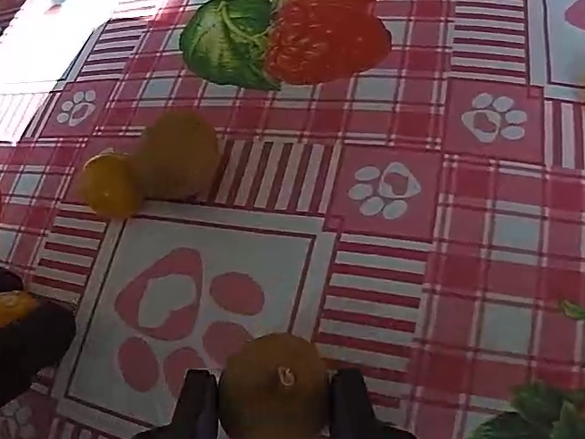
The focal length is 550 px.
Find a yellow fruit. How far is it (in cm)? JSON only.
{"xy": [107, 186], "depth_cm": 16.0}
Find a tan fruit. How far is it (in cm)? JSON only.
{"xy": [276, 375], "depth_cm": 11.3}
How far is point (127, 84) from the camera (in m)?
0.202
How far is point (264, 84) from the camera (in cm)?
17.9
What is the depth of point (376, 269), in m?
0.140
